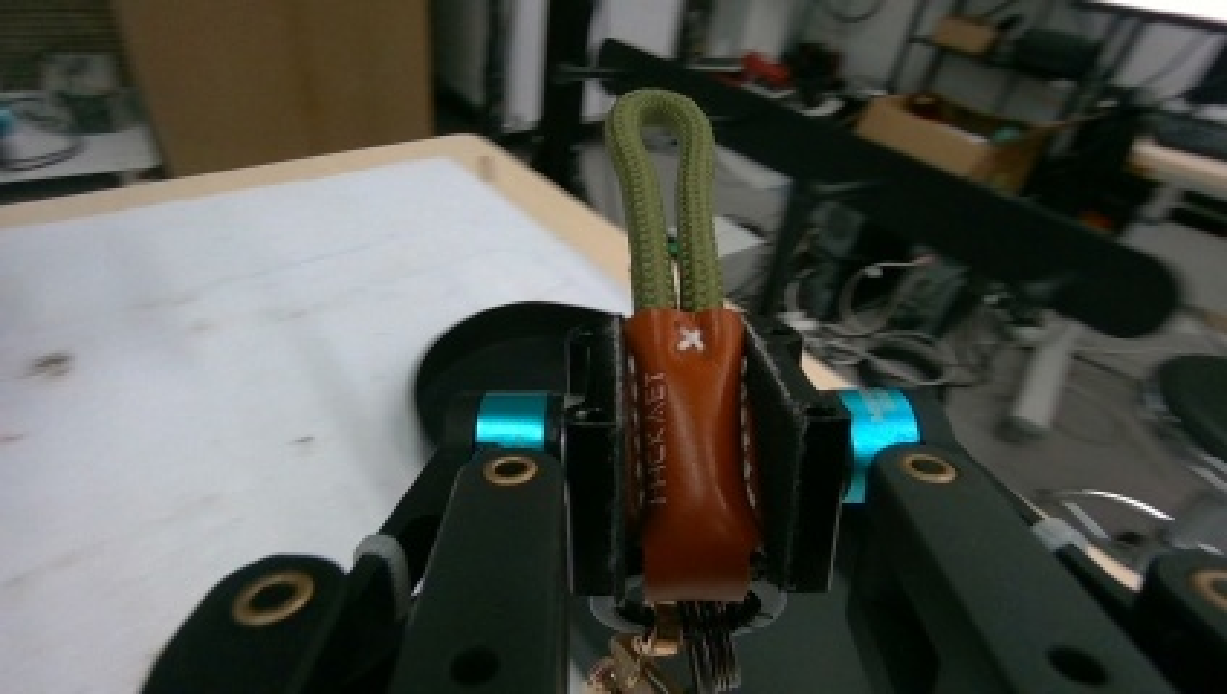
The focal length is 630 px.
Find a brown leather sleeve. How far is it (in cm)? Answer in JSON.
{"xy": [695, 513], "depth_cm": 8.1}
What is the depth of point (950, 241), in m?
0.200
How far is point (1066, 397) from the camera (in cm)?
157.4
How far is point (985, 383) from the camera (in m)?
1.592
